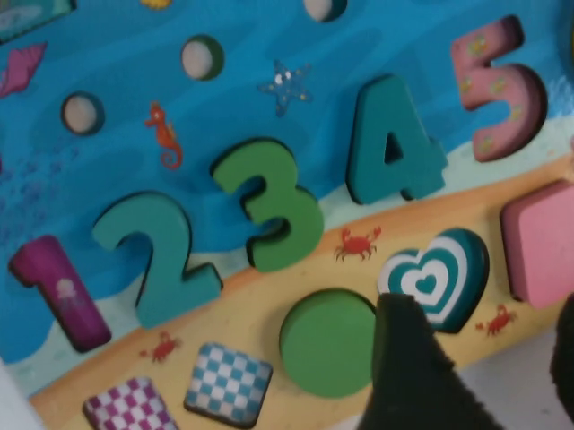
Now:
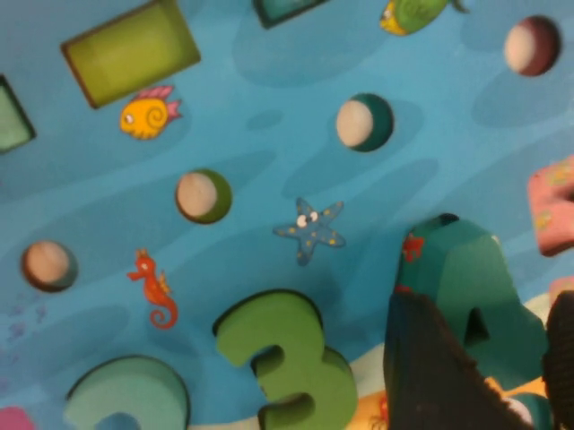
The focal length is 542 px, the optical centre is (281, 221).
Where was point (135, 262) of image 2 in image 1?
[150, 112]
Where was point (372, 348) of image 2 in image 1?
[336, 188]
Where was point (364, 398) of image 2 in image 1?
[330, 231]
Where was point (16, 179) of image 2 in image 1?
[57, 40]
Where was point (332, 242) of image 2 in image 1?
[302, 97]
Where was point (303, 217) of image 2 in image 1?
[280, 76]
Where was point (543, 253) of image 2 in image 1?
[466, 108]
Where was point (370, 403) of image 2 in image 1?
[335, 235]
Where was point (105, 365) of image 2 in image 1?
[125, 198]
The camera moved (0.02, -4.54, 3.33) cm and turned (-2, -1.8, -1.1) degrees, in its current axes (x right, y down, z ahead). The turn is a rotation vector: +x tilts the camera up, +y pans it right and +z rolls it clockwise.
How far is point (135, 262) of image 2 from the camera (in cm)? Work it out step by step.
In image 1: (150, 112)
Lens distortion: small
With the camera's turn undone = (150, 112) rotated by (2, 1.8, 1.1) degrees = (169, 91)
Shift in y = 91 - 262 = -171 px
Pixels from centre = 91 - 221 = -130 px
Depth = (focal length × move down - pixels from centre × move ahead) / shift = (542 × (-4.54) - (-130) × 3.33) / (-171) = (-2460.68 - (-432.9)) / (-171) = -2027.78 / (-171) = 11.9 cm
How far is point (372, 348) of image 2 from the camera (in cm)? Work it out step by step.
In image 1: (336, 188)
Lens distortion: small
With the camera's turn undone = (336, 188) rotated by (2, 1.8, 1.1) degrees = (354, 170)
Shift in y = 170 - 348 = -178 px
Pixels from centre = 170 - 221 = -51 px
Depth = (focal length × move down - pixels from centre × move ahead) / shift = (542 × (-4.54) - (-51) × 3.33) / (-178) = (-2460.68 - (-169.83)) / (-178) = -2290.85 / (-178) = 12.9 cm
